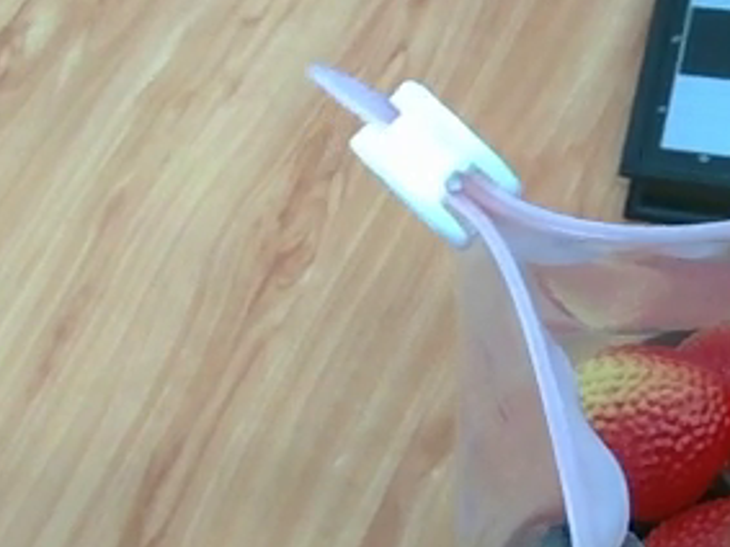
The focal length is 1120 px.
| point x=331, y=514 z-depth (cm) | 46 |
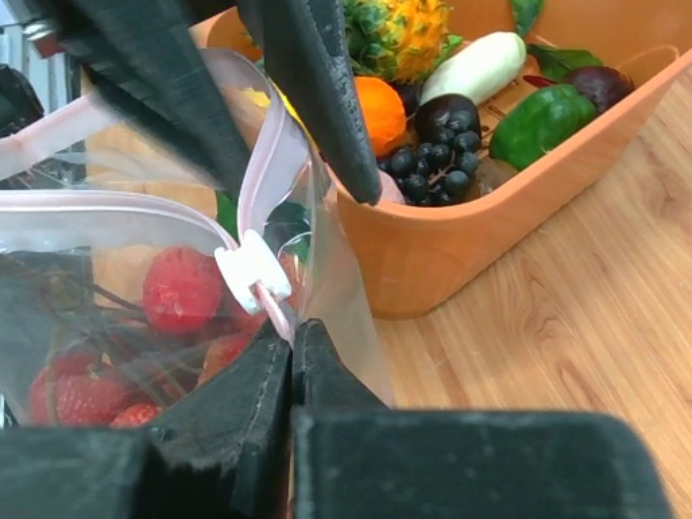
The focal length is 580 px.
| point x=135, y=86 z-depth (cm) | 14 |
